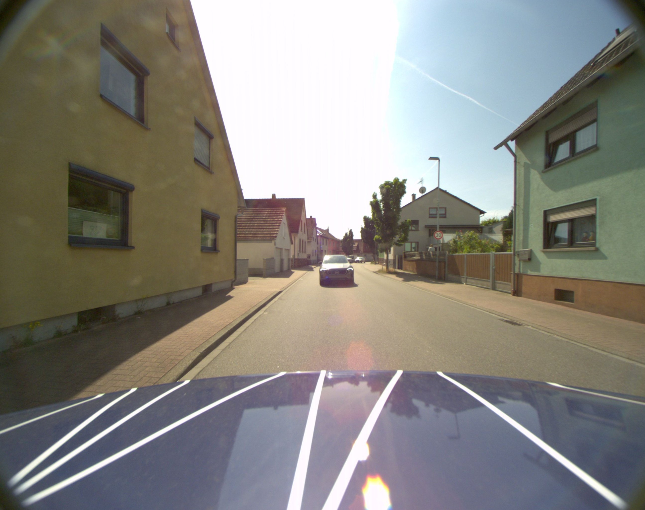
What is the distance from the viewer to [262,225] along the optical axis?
18360 mm

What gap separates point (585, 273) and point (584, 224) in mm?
1542

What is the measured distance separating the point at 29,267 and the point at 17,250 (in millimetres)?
264

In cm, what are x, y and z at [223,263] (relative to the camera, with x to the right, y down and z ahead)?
(-399, 23, 897)

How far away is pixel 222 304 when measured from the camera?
23.8 feet

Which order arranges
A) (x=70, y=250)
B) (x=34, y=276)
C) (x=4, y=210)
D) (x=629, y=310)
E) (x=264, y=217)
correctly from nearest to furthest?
(x=4, y=210)
(x=34, y=276)
(x=70, y=250)
(x=629, y=310)
(x=264, y=217)

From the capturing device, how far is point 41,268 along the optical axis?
11.3 ft

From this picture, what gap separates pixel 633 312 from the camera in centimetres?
514

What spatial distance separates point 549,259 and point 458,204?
23174 mm

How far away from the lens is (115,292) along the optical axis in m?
4.59

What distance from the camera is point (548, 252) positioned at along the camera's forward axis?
7361 mm

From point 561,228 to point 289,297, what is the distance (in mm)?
10148

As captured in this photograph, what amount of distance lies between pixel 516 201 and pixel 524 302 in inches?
146

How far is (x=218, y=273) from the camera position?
860cm

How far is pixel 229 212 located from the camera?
9.45 metres

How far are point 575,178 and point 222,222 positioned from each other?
11.5m

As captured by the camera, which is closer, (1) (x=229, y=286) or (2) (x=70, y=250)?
(2) (x=70, y=250)

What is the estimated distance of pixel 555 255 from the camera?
7.05m

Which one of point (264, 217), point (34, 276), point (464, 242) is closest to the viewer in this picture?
point (34, 276)

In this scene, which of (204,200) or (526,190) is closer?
(204,200)

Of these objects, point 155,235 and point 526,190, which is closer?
point 155,235

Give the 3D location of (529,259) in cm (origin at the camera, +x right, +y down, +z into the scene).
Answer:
(720, 7, 791)

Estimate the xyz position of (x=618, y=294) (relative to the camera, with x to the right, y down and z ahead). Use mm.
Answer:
(7050, 875, 5420)
